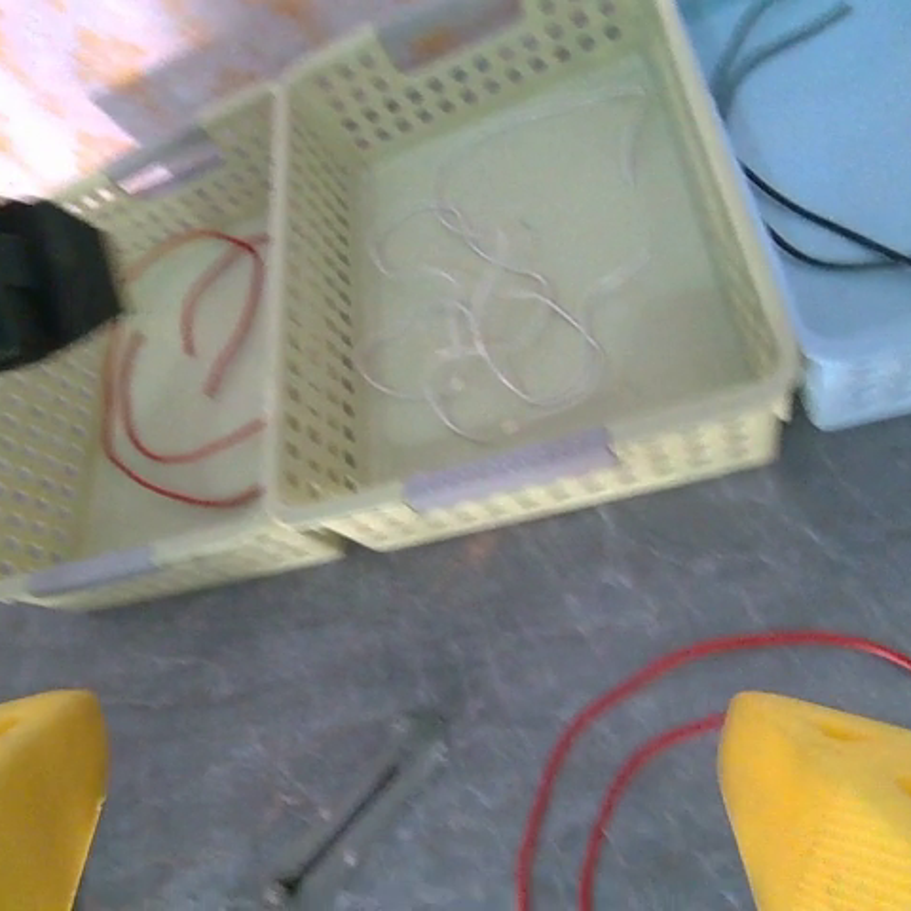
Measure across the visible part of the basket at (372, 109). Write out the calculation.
Actual size: about 21.2 cm
Opposite edges: (274, 308), (749, 204)
Size in the image = sqrt((749 - 274)^2 + (308 - 204)^2) = 486 px
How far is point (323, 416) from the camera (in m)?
0.368
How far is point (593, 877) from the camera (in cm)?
28.1
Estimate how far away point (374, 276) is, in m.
0.449
